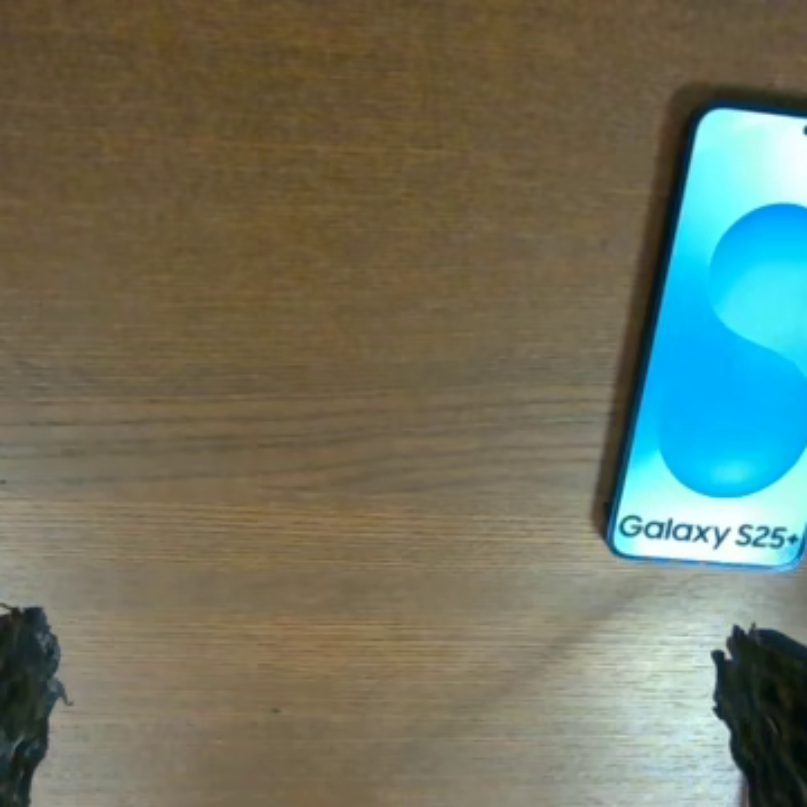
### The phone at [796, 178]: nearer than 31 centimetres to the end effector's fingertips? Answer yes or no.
yes

